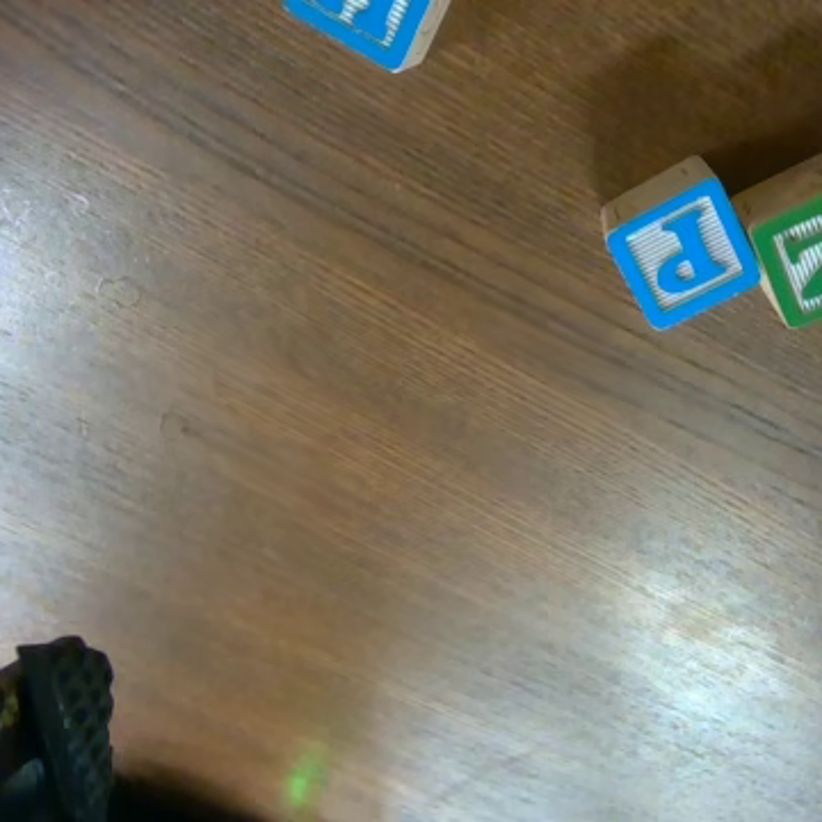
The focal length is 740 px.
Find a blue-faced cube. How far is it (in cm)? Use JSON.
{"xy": [670, 224], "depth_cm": 18.0}
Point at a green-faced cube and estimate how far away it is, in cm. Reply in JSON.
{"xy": [811, 213], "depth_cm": 17.4}
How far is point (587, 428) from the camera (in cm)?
24.4
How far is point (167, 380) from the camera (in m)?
0.255
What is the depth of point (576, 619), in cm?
28.7
